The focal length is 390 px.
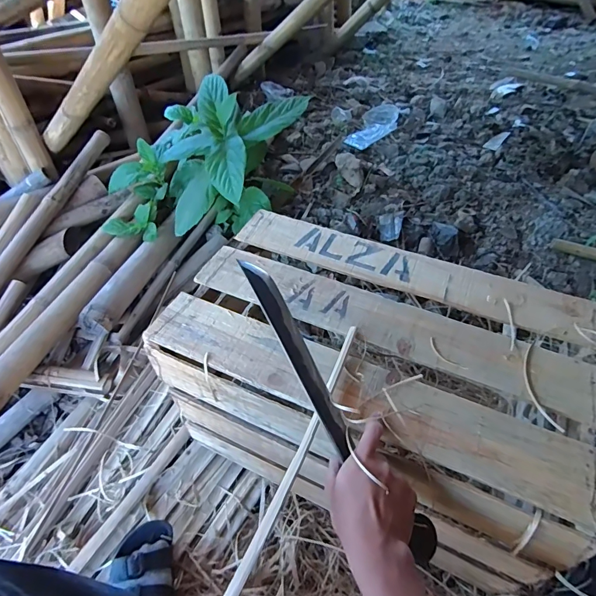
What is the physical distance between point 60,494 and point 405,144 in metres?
1.64

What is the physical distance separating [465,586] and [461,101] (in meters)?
1.99

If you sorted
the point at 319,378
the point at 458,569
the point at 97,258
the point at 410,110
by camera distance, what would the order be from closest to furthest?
1. the point at 319,378
2. the point at 458,569
3. the point at 97,258
4. the point at 410,110

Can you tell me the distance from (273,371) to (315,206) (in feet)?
3.29

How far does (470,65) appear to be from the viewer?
2305 millimetres

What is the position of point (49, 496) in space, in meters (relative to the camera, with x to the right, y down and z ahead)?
(-0.472, 0.378, 0.747)

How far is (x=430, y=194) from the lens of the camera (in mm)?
1439

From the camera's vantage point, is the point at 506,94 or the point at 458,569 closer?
the point at 458,569

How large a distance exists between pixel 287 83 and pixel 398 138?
71.9cm

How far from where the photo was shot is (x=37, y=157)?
1.18m

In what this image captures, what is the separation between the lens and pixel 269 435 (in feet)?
1.94

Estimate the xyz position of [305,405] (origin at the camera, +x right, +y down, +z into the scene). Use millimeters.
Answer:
(10, 133, 488)

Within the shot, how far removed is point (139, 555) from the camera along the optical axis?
0.64 m

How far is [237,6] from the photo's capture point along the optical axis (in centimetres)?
186.0

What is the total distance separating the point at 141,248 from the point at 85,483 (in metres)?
0.58

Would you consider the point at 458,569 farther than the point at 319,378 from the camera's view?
Yes

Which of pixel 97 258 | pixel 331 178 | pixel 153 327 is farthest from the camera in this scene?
pixel 331 178

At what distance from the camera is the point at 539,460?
0.43 metres

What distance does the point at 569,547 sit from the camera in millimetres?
404

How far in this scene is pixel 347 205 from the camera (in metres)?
1.40

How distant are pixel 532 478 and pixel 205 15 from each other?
182.7 cm

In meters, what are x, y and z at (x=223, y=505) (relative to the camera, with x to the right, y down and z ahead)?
(-0.142, 0.395, 0.750)
